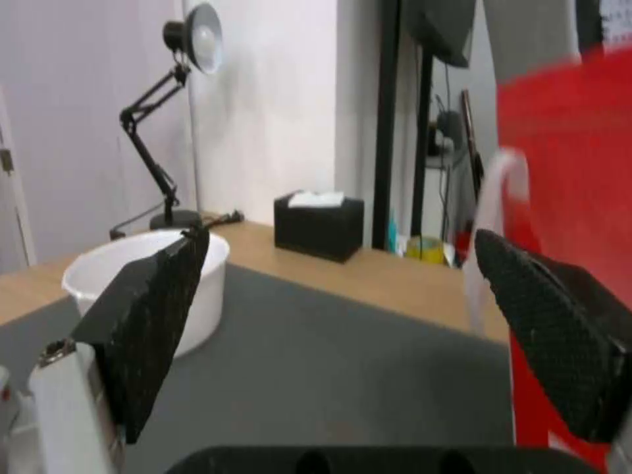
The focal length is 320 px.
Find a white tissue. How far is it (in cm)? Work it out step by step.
Pixel: (301, 199)
Opposite edges: (289, 199), (343, 199)
Size in the image = 343 - 289 = 54 px
True size ≈ 13.2 cm
Distance = focal length × true size / size in the image = 320 × 13.2 / 54 = 78.2 cm
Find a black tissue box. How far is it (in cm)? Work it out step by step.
Pixel: (328, 232)
Opposite edges: (274, 224), (363, 231)
Size in the image = √((363 - 274)² + (231 - 224)²) = 89 px
True size ≈ 22.7 cm
Distance = focal length × true size / size in the image = 320 × 22.7 / 89 = 81.6 cm
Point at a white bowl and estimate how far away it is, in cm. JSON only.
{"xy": [93, 270], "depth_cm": 51.1}
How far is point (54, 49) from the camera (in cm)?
105.4
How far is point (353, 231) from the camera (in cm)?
78.3
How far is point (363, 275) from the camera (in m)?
0.699
